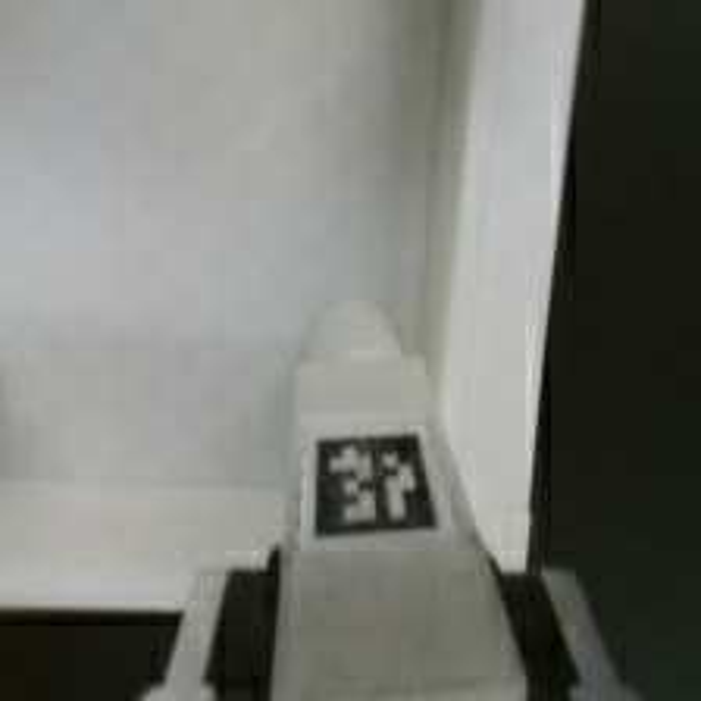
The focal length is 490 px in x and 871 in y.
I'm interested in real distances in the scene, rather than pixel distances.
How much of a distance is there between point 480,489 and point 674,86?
0.311ft

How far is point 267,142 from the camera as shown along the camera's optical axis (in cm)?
14.1

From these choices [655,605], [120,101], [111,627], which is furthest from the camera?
[655,605]

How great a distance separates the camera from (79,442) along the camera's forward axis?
0.479ft

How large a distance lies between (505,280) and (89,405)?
4.68 inches

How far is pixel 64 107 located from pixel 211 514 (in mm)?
74

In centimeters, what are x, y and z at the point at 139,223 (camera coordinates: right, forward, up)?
(-6.1, 13.9, 1.9)

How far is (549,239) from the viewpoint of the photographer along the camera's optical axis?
125 millimetres

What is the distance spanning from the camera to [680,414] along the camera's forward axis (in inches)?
6.66

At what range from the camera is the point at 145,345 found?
0.145 metres

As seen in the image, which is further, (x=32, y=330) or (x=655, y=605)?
(x=655, y=605)

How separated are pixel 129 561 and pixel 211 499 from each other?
0.090 ft

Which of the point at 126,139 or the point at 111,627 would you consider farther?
the point at 111,627

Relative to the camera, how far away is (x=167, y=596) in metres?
0.128

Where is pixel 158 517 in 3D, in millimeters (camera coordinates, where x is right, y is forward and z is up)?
(-56, 142, -28)

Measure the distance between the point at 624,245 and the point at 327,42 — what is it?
0.100 m

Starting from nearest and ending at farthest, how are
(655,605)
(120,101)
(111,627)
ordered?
(120,101), (111,627), (655,605)

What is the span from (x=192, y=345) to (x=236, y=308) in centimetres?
1.4

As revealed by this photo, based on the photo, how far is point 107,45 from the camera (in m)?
0.132

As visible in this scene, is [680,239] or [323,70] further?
[680,239]

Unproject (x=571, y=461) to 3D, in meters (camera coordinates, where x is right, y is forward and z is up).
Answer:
(0.072, 0.167, -0.022)

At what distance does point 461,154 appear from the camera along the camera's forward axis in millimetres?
122

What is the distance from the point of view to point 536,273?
0.126 metres
